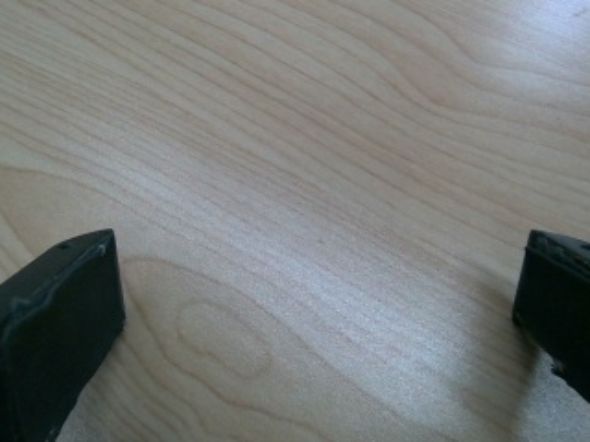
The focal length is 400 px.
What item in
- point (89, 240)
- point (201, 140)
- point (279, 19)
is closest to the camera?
point (89, 240)

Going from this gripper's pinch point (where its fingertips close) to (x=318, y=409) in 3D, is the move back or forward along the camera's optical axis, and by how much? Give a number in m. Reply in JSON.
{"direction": "back", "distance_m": 0.022}

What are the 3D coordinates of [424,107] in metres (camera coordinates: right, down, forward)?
(0.041, -0.036, 0.129)

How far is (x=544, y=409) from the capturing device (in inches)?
3.63

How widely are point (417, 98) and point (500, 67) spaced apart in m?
0.03

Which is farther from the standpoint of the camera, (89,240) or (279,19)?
(279,19)

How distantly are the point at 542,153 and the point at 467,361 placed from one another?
6.9cm

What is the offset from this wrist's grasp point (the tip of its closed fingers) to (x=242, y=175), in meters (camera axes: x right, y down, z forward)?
(-0.020, -0.020, 0.004)

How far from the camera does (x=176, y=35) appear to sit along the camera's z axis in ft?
0.46

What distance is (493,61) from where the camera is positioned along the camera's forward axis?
0.14 m

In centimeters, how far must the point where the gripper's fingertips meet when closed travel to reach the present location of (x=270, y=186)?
2.0

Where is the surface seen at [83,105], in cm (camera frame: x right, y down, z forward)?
(-6.8, -3.7, 12.6)

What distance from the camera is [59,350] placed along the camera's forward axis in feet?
0.21

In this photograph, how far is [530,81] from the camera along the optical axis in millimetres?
135

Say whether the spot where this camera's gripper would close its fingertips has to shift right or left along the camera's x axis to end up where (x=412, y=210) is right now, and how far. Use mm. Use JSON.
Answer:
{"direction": "right", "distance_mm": 28}

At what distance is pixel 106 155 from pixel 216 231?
4.3 cm

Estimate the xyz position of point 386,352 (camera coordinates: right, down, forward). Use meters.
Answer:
(0.022, 0.032, 0.097)

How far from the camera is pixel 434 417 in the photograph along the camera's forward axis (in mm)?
91

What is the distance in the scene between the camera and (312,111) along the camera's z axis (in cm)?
12.7

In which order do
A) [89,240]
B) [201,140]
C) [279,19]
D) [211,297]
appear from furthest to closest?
[279,19], [201,140], [211,297], [89,240]

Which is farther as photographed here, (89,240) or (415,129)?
(415,129)

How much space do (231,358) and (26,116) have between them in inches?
3.93

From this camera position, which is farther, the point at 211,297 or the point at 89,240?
the point at 211,297

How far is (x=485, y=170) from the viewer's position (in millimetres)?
119

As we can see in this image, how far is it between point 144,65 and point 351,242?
0.302 feet

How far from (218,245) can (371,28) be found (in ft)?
0.32

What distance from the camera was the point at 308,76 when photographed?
13.3 centimetres
